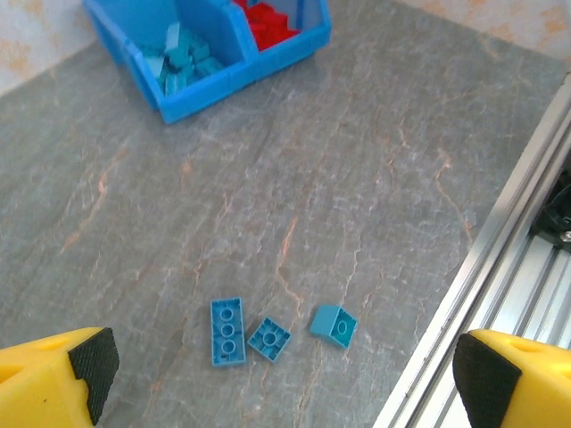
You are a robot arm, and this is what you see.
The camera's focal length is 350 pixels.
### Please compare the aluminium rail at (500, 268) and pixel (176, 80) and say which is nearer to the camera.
The aluminium rail at (500, 268)

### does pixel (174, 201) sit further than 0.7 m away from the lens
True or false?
False

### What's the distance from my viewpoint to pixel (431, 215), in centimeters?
44.1 cm

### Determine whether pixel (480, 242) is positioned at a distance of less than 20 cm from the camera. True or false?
False

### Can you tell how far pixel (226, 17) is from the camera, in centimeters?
48.6 cm

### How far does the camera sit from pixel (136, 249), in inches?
16.4 in

